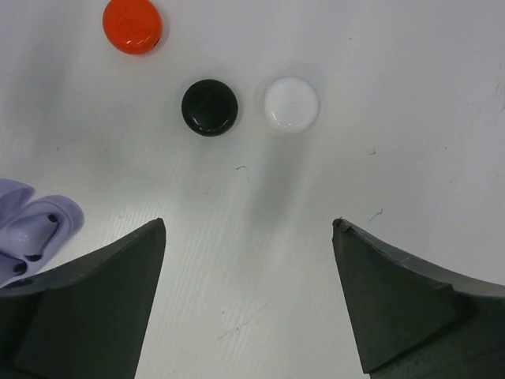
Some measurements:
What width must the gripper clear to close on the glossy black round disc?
48 millimetres.
